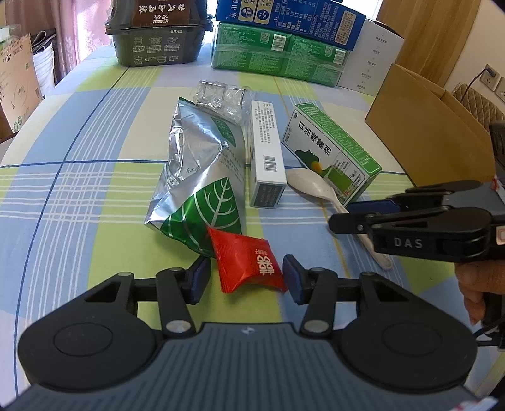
In the comparison between the white box located at (267, 184) and the red candy packet located at (244, 259), the closer to the camera is the red candy packet.
In the comparison between the cardboard box located at (325, 149) and the blue box located at (328, 21), the closer to the camera is the cardboard box.
The span of the white box located at (267, 184) from edge to edge is 2.8 cm.
A straight line from the red candy packet located at (244, 259) to the cardboard box located at (325, 149) would be 14.8 cm long.
